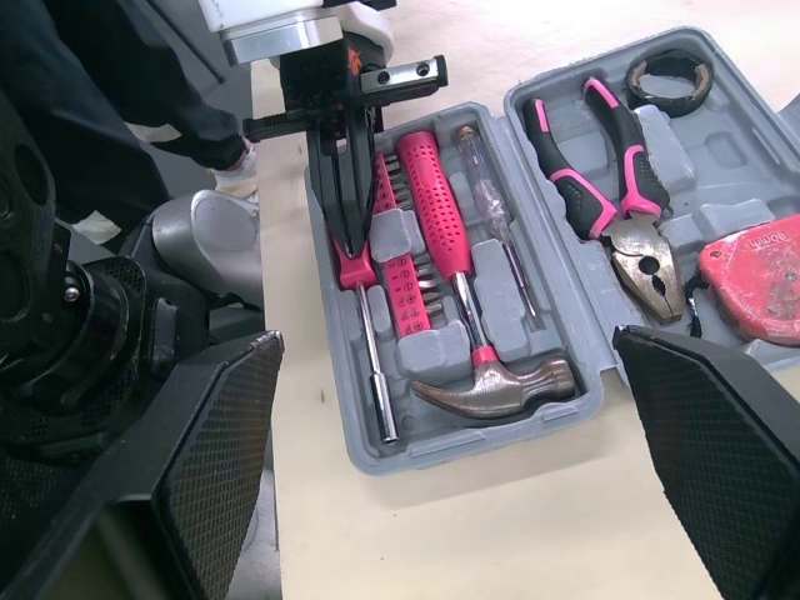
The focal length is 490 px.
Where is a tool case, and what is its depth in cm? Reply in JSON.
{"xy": [726, 159], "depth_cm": 25.3}
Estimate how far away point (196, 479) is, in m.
0.062
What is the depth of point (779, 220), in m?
0.219
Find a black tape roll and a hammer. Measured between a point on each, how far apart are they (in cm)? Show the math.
Black tape roll: pixel (670, 63), depth: about 27.7 cm
Hammer: pixel (501, 394), depth: about 22.1 cm
Gap across the image: about 20.9 cm
Depth gap = 27.7 - 22.1 = 5.6 cm
Distance = sqrt(gap across the image^2 + depth gap^2) = sqrt(20.9^2 + 5.6^2) = 21.6 cm
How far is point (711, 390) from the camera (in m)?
0.070
